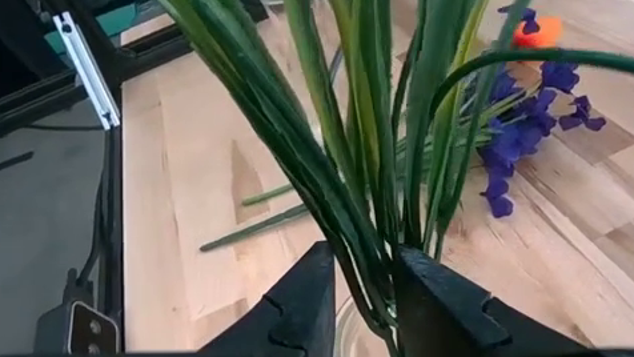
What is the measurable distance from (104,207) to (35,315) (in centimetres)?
134.9

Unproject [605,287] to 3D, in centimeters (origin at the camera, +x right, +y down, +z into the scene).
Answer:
(16.8, 6.3, 24.3)

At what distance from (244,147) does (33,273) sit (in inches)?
61.89

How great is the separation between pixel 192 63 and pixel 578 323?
20.79 inches

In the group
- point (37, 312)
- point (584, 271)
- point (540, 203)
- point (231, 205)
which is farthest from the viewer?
point (37, 312)

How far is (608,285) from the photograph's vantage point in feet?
0.799

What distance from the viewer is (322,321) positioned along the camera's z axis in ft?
0.246

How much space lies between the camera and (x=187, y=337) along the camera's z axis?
0.302 metres

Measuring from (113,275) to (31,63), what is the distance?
8.328 ft

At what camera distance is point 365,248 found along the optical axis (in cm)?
11.0

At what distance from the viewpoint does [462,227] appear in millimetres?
298

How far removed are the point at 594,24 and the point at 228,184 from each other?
38.2cm

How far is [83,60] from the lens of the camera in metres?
0.532

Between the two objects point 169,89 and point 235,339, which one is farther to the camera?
point 169,89

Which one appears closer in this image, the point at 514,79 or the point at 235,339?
the point at 235,339

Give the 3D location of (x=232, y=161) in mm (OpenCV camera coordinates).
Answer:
(-81, -16, 421)

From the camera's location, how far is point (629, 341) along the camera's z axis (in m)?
0.221

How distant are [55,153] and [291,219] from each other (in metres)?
2.218

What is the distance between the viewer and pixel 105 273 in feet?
1.184

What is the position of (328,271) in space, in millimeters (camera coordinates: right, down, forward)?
(2, 19, 87)

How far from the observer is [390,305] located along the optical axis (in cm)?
11.6

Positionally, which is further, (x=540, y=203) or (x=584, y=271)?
(x=540, y=203)

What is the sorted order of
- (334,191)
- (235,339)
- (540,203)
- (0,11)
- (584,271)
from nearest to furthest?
(235,339) → (334,191) → (584,271) → (540,203) → (0,11)
